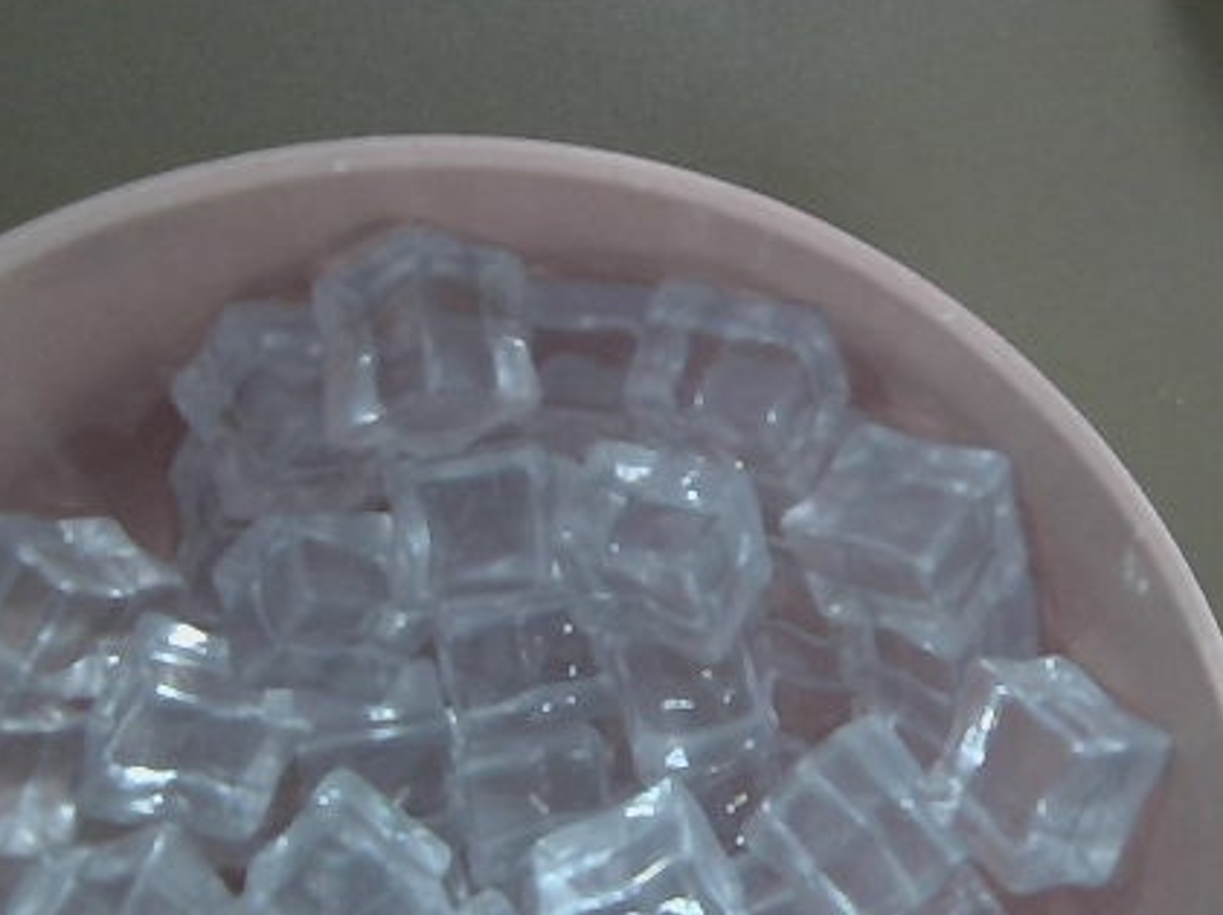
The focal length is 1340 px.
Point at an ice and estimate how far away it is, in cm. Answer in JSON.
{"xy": [1047, 779], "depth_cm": 19.0}
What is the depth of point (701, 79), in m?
0.25
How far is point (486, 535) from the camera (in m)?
0.19
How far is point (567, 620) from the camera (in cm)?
19.4
